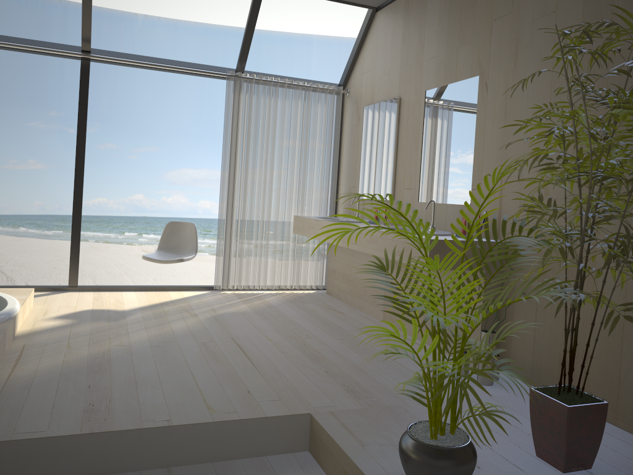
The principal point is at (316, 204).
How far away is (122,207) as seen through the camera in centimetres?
1468

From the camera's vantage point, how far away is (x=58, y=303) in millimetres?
4337

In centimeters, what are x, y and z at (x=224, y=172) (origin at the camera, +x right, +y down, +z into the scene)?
(-87, -31, 518)

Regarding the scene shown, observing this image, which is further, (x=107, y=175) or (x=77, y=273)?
(x=107, y=175)

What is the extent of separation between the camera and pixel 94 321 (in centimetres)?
385

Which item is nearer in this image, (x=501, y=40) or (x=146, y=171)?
(x=501, y=40)

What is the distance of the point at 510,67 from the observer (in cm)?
335

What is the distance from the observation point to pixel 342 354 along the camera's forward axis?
11.3 ft

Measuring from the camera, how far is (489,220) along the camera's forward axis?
3.46 metres

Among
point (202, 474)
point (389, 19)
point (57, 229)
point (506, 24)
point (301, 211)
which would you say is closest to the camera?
point (202, 474)

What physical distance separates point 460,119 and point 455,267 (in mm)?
1151

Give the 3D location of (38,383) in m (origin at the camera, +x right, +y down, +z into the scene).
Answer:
(-1.34, 0.86, 2.63)

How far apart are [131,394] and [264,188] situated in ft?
9.79

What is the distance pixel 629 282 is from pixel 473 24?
2.02 meters

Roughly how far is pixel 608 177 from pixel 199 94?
14134 millimetres

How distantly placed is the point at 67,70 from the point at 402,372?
13577 millimetres

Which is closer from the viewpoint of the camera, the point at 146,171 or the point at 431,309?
the point at 431,309

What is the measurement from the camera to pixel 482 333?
9.93ft

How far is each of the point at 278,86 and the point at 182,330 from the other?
261cm

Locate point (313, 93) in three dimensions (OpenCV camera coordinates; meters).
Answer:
(-0.03, -1.12, 5.51)

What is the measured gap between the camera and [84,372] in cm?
282

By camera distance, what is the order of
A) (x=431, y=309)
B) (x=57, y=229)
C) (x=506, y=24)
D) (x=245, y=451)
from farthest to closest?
1. (x=57, y=229)
2. (x=506, y=24)
3. (x=245, y=451)
4. (x=431, y=309)

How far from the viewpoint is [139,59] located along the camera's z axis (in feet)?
16.3
